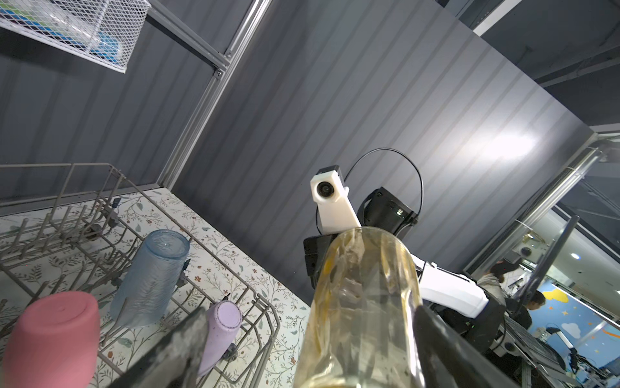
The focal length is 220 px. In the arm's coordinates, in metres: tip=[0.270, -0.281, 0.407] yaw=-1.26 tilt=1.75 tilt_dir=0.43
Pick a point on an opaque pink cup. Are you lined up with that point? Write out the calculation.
Opaque pink cup: at (55, 316)
Where the gripper would land if lowered vertically: below the image
Gap right in the image ≈ -0.171 m
Gap up in the image ≈ 0.123 m
Image right, in the arm's axes = (cos(yaw), sin(yaw)) = (cos(-1.26), sin(-1.26)) = (0.306, -0.952)
Image up, in the arm's axes = (-sin(yaw), cos(yaw)) = (0.952, 0.306)
Move = gap right × image right + gap up × image up = -0.171 × (0.306, -0.952) + 0.123 × (0.952, 0.306) = (0.065, 0.200) m
Target = tip + move = (0.270, -0.281) + (0.065, 0.200) = (0.335, -0.081) m
Length of the move = √(0.065² + 0.200²) = 0.210 m
Lined up (within 0.02 m)? 0.210 ≥ 0.02, so no
